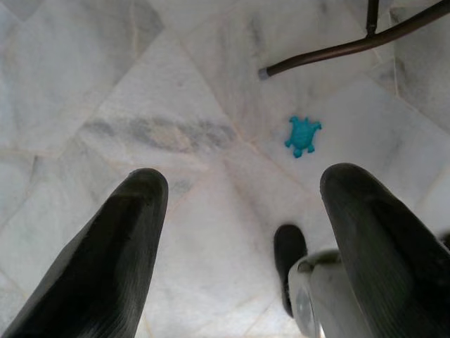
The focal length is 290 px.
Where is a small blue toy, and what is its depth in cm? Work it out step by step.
Location: (301, 136)
Opposite edges: (295, 157), (307, 118)
Apparent size = √((307 − 295)² + (157 − 118)²) = 41 px
Real size ≈ 9.2 cm
Distance = focal length × real size ÷ apparent size = 290 × 9.2 ÷ 41 = 65.1 cm
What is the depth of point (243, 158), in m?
0.654
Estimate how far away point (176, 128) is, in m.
0.679
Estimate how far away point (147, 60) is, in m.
0.702
